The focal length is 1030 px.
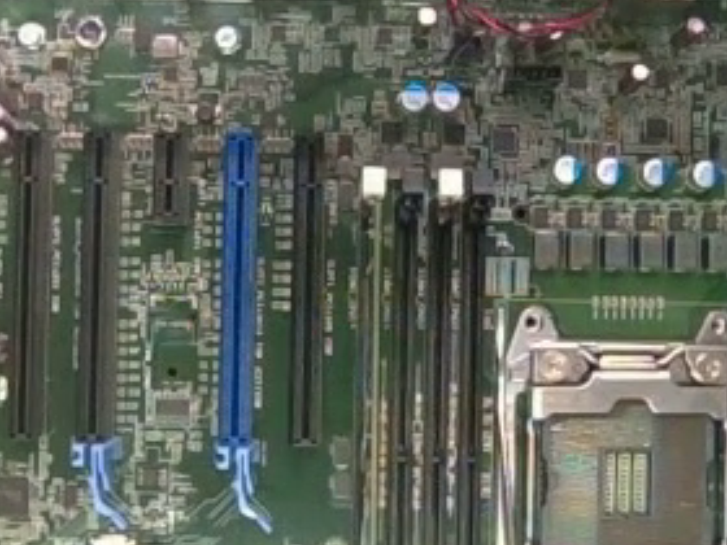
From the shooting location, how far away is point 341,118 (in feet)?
1.006

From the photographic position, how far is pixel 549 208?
0.307 meters

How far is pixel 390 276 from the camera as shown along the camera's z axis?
0.998 ft

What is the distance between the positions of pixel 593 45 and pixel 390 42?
6.1 centimetres

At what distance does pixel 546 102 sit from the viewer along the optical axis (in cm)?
30.9

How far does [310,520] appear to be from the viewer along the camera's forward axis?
30.3cm

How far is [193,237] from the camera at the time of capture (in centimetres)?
30.4

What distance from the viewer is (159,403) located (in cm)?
30.2

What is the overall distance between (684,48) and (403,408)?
0.138 meters

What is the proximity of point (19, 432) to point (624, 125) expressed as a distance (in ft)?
0.655

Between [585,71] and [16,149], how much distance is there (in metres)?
0.171

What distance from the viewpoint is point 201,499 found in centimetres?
30.2

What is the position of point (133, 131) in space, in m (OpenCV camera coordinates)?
(-0.069, -0.042, 0.305)

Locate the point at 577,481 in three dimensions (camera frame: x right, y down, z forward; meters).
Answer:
(0.063, 0.062, 0.303)

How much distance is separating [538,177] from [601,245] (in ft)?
0.090

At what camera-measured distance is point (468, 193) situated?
30.0 centimetres

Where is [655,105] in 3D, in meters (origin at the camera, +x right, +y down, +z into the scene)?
(0.088, -0.051, 0.310)

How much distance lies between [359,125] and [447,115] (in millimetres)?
27
